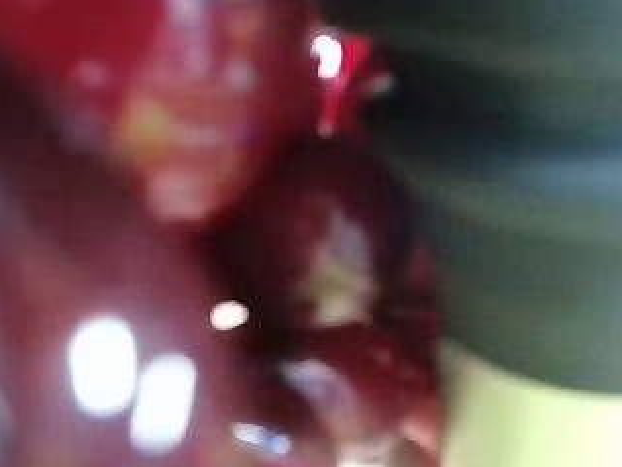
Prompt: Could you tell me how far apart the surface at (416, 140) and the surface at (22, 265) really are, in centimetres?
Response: It comes to 4.7 cm.

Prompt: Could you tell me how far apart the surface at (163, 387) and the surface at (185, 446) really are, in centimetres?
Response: It comes to 0.7 cm.

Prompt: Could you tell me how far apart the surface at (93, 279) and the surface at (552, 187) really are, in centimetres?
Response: It comes to 5.3 cm.

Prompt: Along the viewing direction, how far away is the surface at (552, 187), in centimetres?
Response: Maybe 7.6 cm.

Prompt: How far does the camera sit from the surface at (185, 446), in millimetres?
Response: Close to 66 mm.

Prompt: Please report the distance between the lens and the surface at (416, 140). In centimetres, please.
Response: 7.7 cm.

